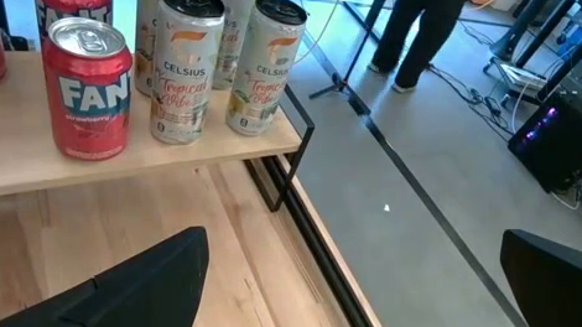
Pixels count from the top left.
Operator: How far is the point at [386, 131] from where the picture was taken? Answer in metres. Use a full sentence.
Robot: The picture puts the point at [386, 131] at a depth of 2.43 meters.
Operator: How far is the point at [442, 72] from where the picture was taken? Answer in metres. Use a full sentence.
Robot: The picture puts the point at [442, 72] at a depth of 3.30 meters.
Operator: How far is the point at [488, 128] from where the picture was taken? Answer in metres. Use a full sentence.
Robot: The picture puts the point at [488, 128] at a depth of 2.87 meters.
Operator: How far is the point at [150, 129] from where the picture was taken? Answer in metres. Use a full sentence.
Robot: The picture puts the point at [150, 129] at a depth of 0.45 meters.
